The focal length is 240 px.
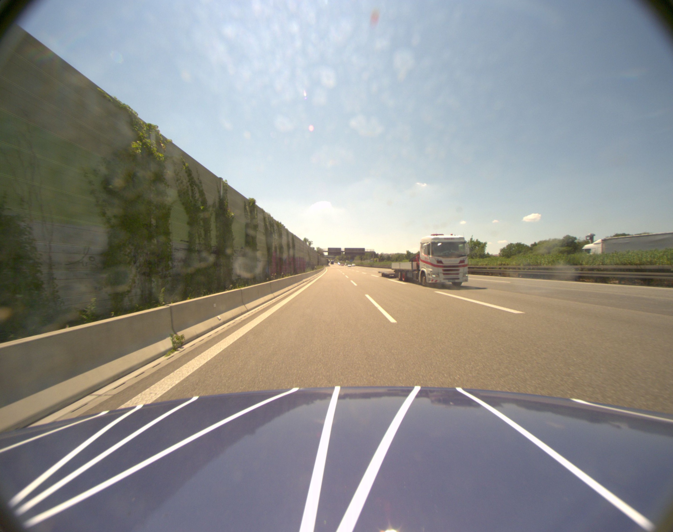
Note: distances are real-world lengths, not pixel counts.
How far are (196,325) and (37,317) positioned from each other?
239 cm

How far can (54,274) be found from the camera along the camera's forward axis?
14.3ft

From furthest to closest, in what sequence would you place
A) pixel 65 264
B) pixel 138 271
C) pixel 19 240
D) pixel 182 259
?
1. pixel 182 259
2. pixel 138 271
3. pixel 65 264
4. pixel 19 240

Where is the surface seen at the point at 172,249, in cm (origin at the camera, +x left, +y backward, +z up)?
(522, -747, 61)

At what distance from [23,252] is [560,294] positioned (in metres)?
17.9

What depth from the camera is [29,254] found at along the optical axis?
3.98m

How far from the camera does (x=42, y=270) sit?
4.15 meters

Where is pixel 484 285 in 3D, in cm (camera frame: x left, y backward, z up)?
(-1045, -1689, -123)

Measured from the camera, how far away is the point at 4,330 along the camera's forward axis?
11.7ft

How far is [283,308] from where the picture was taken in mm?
9436

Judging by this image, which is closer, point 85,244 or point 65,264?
point 65,264

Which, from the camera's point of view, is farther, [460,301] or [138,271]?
[460,301]

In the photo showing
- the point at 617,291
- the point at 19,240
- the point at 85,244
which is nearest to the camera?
the point at 19,240

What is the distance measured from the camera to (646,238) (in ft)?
81.5

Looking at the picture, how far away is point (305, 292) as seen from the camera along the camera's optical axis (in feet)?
48.4

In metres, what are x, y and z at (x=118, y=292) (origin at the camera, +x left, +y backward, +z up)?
(5.11, -5.52, -0.56)

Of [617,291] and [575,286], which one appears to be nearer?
[617,291]

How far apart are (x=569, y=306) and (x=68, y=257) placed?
1454 centimetres

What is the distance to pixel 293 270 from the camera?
28.5 metres

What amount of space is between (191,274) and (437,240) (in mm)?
16384

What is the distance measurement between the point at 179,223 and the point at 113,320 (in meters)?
3.59

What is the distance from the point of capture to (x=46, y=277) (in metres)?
4.20

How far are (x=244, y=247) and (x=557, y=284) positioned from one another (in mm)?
21289
